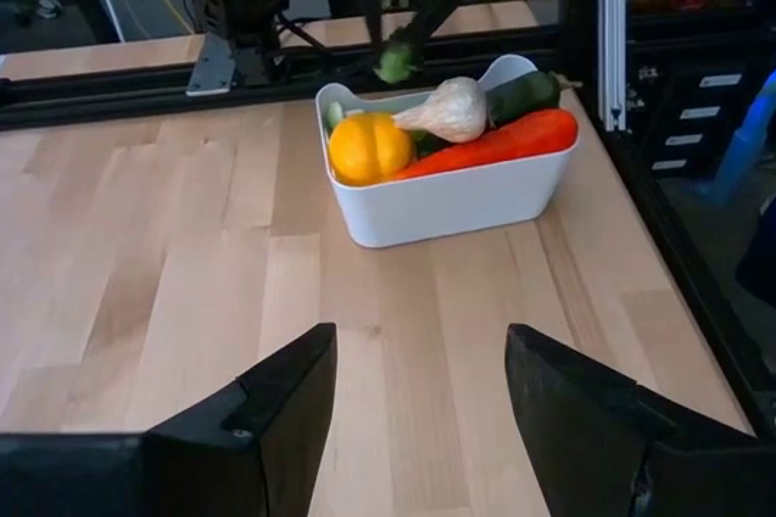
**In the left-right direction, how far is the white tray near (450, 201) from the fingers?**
Around 4.1 cm to the right.

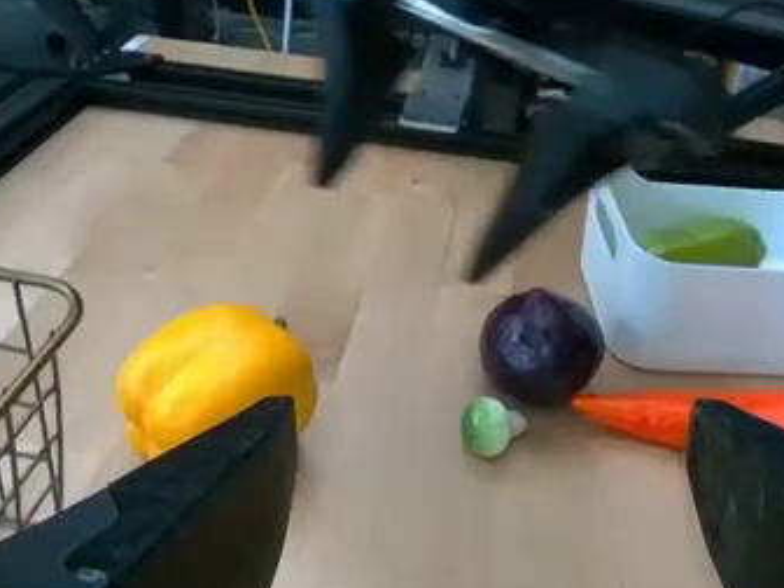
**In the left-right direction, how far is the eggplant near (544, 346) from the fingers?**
Around 4.9 cm to the right.

